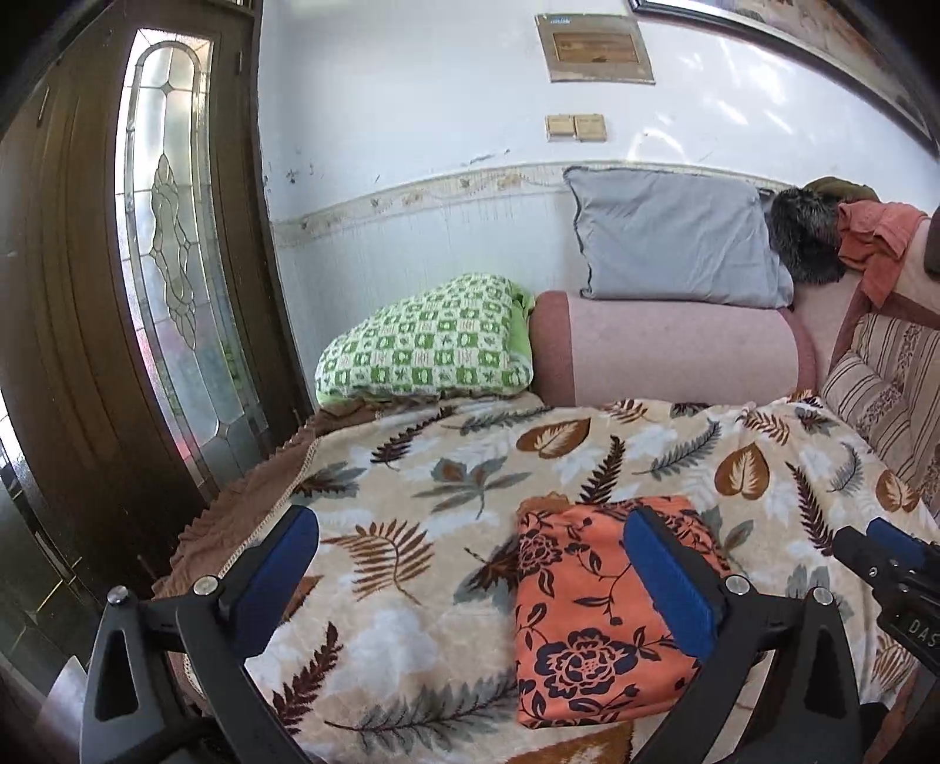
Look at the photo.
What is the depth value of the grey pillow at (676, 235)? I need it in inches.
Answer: 28.5 inches
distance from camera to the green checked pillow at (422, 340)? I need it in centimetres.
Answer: 76.9 centimetres
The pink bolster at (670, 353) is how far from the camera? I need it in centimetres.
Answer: 71.1 centimetres
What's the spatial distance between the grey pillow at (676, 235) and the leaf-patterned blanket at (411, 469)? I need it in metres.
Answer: 0.828 metres
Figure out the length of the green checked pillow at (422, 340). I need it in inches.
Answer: 19.5 inches
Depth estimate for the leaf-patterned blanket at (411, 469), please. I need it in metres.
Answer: 0.596 metres
